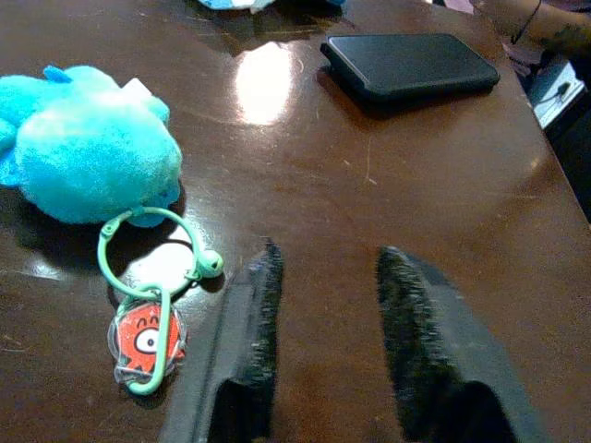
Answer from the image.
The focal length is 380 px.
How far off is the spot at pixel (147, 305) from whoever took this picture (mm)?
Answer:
145 mm.
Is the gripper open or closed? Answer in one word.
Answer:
Open
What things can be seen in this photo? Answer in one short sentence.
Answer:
A blue plush toy, a green ring with a red charm, a black phone-like device, part of a person's arm and the gripper's fingers are in view around a brown table.
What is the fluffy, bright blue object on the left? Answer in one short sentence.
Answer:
It is a plush toy.
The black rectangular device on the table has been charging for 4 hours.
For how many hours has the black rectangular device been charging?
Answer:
4 hours
